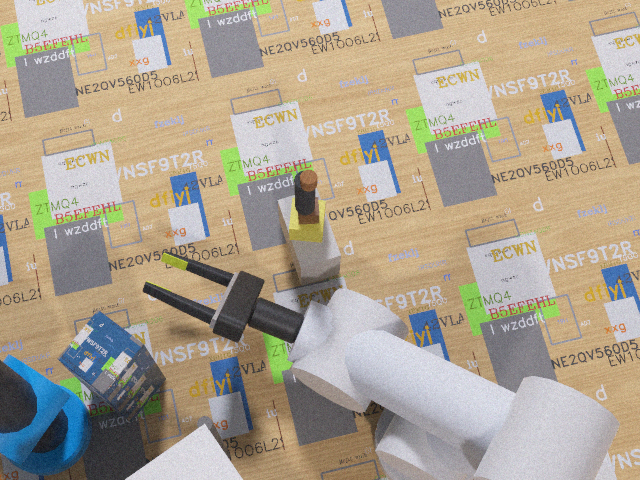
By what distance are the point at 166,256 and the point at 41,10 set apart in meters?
0.481

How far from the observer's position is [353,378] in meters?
1.283

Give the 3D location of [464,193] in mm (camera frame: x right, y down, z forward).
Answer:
(206, -66, 1499)

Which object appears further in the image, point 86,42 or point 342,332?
point 86,42

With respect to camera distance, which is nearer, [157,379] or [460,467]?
[460,467]

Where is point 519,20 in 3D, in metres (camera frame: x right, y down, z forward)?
(0.302, -0.333, 1.592)

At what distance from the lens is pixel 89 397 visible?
4.590 feet

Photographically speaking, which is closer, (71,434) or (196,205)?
(71,434)

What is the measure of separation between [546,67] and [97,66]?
0.668 m

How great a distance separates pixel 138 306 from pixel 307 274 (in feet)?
0.781

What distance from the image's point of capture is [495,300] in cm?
144.7

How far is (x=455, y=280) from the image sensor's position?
1456 millimetres

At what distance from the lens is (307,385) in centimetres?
137.8

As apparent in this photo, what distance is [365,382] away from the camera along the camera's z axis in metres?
1.264

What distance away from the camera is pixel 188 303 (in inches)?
51.32

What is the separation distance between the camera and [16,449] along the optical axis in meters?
1.190

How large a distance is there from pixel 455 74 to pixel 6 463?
2.740 feet
